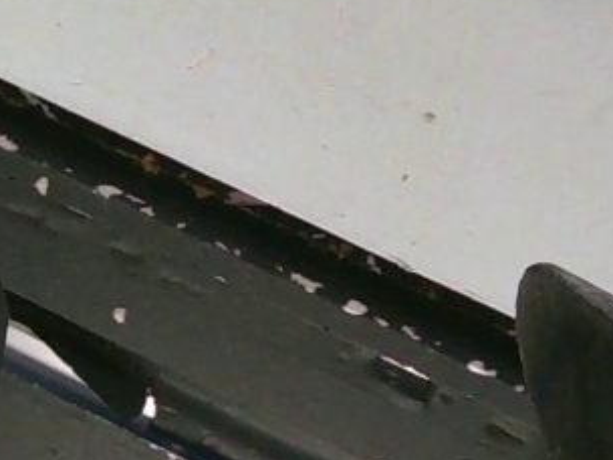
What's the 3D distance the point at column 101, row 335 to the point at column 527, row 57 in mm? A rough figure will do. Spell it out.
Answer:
one hundred twenty-seven millimetres
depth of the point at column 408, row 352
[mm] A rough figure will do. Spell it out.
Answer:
two hundred fourteen millimetres
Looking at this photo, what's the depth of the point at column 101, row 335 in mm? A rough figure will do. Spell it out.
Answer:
two hundred twenty-nine millimetres
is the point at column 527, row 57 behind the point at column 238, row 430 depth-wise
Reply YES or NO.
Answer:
NO
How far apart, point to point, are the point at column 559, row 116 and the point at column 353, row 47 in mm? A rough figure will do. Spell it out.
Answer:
forty-seven millimetres
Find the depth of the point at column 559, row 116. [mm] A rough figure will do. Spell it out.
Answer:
one hundred ninety-one millimetres
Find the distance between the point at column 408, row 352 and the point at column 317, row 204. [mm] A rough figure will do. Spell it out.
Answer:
forty-two millimetres
